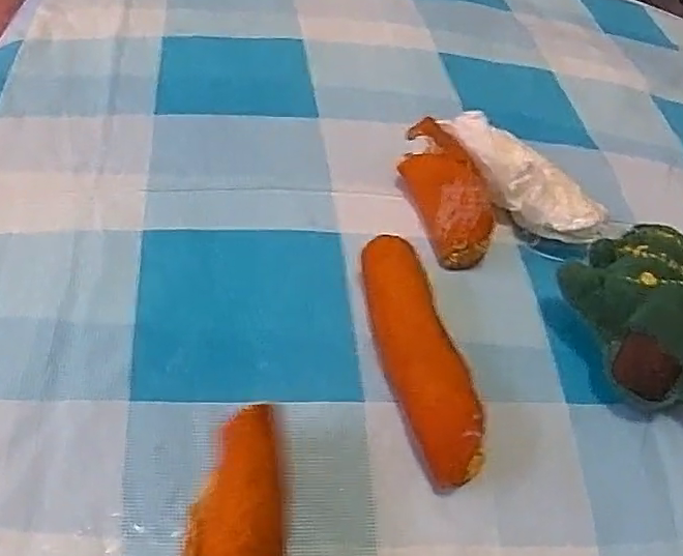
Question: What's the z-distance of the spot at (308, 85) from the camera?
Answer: 229 millimetres

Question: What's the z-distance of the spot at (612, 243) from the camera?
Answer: 176 millimetres

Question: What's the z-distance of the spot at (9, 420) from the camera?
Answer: 129 millimetres

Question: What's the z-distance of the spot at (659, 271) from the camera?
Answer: 164 millimetres

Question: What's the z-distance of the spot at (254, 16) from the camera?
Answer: 258 millimetres

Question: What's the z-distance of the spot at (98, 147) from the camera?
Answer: 192 millimetres

